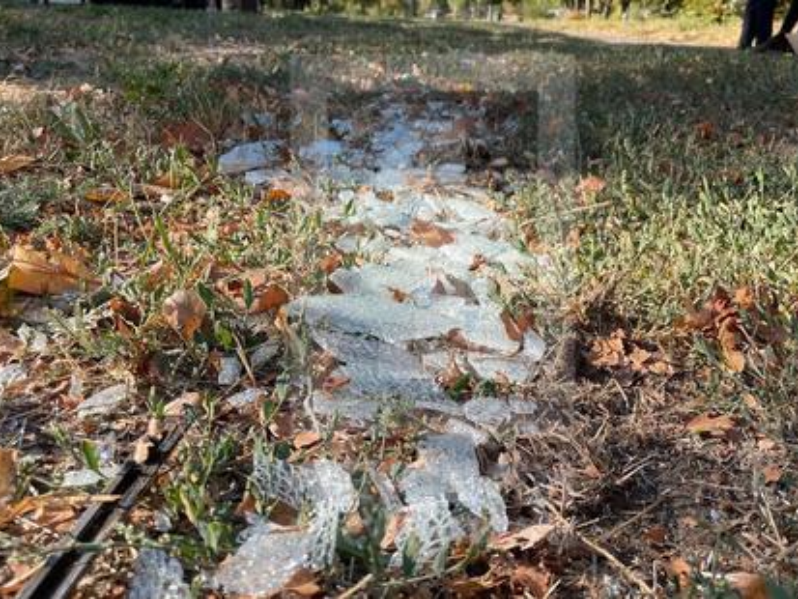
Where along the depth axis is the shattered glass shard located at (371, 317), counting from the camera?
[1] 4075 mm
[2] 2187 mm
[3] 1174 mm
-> [3]
